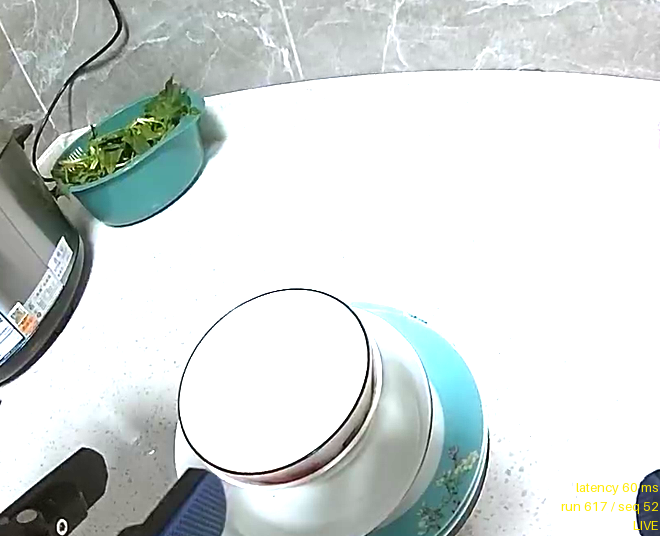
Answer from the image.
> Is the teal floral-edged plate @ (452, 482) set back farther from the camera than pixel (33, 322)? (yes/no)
No
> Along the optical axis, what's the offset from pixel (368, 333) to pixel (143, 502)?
The camera's distance to pixel (143, 502) is greater than its distance to pixel (368, 333) by 8.3 cm.
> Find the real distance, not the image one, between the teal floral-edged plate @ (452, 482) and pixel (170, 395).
A straight line from the teal floral-edged plate @ (452, 482) to pixel (170, 395) would be 24.2 cm long.
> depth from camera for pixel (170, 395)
From where the picture was taken, pixel (170, 395) is about 38.8 cm away.
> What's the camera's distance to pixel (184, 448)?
The distance between the lens and pixel (184, 448) is 26.4 cm.
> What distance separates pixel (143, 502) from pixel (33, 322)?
Pixel (143, 502) and pixel (33, 322) are 22.6 cm apart.
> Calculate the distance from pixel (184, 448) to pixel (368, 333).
The distance of pixel (184, 448) from pixel (368, 333) is about 12.6 cm.
